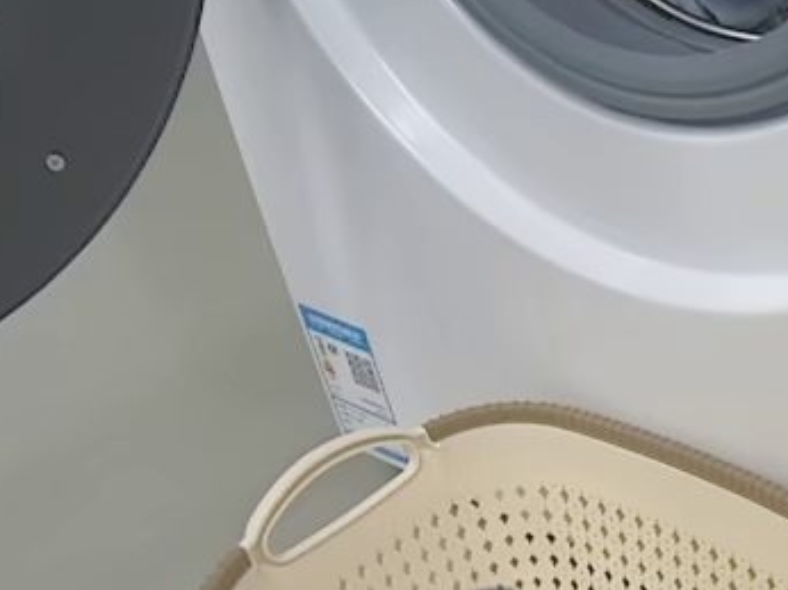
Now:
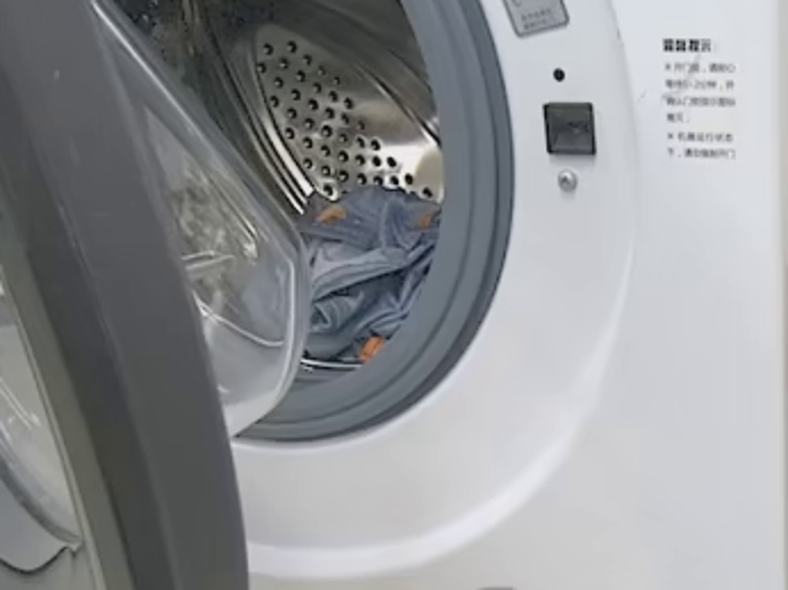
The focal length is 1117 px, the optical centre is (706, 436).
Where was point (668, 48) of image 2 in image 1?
out of view
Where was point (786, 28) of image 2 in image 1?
out of view
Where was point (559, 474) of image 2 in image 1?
out of view
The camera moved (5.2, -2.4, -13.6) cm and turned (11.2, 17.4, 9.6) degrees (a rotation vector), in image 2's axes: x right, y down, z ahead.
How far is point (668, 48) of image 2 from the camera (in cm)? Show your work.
Same point in image 1: out of view, so can't triangulate
Estimated depth ~ 41.7 cm
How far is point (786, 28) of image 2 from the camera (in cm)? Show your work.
Same point in image 1: out of view, so can't triangulate
Estimated depth ~ 41.1 cm
